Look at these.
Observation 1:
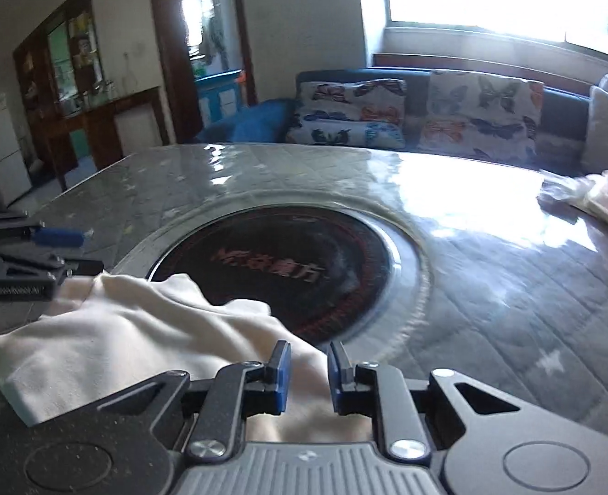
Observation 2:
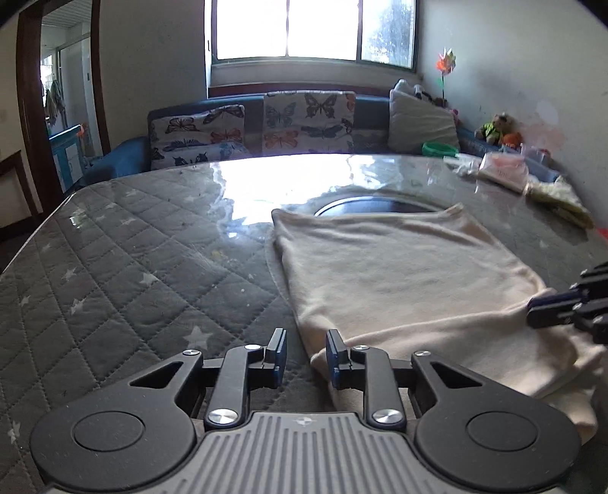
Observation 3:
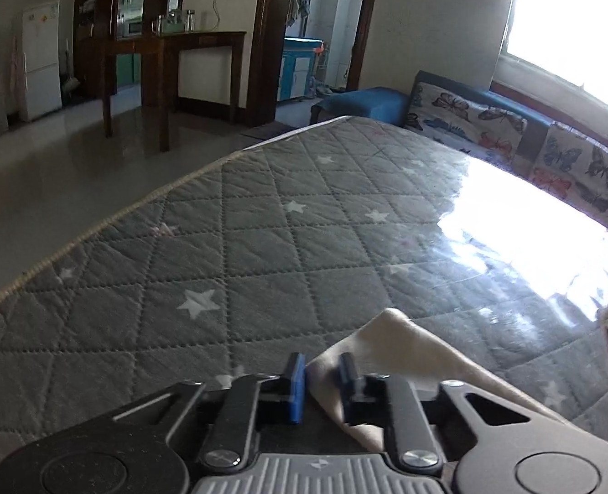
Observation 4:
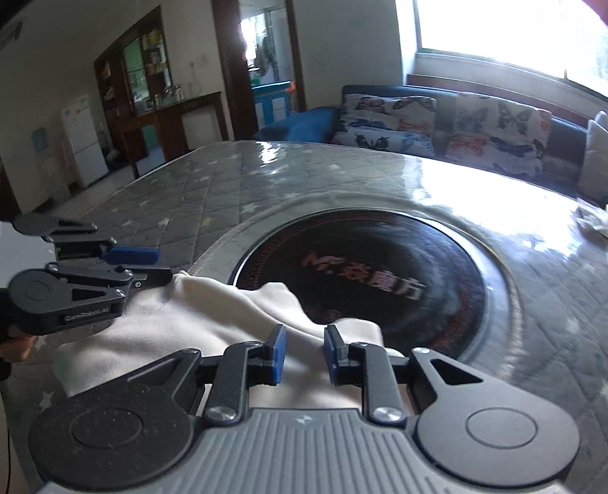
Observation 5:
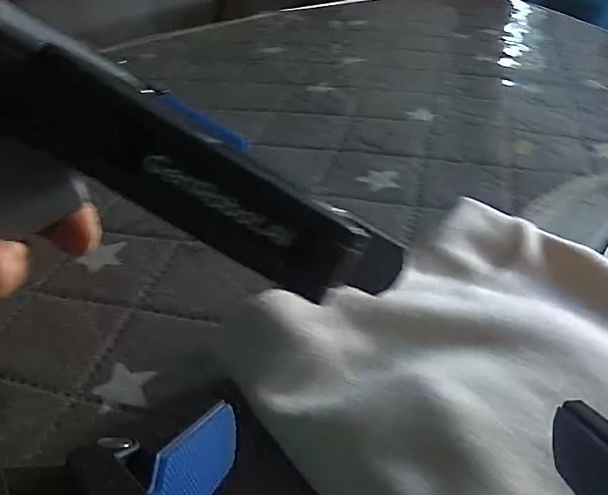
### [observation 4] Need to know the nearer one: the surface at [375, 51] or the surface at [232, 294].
The surface at [232, 294].

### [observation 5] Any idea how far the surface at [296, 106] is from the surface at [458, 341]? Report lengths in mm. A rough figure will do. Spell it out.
Two hundred seventy-eight millimetres.

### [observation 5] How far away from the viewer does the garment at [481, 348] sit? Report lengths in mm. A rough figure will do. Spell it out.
Two hundred eighteen millimetres.

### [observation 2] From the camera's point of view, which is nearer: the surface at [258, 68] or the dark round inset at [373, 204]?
The dark round inset at [373, 204].

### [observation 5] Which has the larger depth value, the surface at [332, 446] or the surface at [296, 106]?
The surface at [296, 106].

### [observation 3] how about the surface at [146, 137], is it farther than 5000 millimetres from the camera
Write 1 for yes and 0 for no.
0

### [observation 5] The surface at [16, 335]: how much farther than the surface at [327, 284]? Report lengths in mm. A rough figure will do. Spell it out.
One hundred eighteen millimetres.

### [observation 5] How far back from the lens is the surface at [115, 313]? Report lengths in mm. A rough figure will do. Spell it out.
Two hundred seventy-eight millimetres.

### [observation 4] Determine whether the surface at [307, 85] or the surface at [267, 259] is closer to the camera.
The surface at [267, 259].

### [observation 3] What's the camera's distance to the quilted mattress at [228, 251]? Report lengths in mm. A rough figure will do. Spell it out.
Two hundred fifty-two millimetres.

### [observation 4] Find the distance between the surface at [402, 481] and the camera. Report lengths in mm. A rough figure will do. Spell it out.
Thirty-seven millimetres.

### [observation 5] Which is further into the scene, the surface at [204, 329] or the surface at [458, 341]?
The surface at [204, 329].

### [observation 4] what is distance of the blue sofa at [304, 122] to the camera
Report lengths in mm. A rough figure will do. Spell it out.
One thousand four hundred forty-six millimetres.

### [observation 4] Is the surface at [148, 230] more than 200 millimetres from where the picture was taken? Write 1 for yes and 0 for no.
1

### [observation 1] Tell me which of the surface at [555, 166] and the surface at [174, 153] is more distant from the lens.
The surface at [555, 166].

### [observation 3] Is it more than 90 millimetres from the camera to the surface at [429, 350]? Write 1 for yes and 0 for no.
1

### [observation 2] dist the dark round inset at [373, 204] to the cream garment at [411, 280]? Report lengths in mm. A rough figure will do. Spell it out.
One hundred sixty-eight millimetres.

